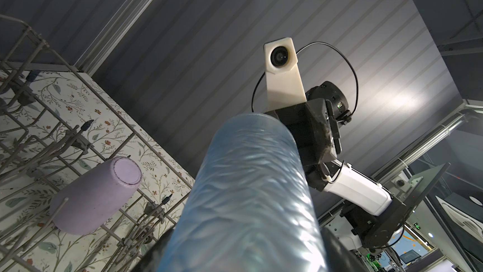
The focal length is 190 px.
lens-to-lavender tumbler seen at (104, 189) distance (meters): 0.258
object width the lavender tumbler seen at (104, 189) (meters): 0.069
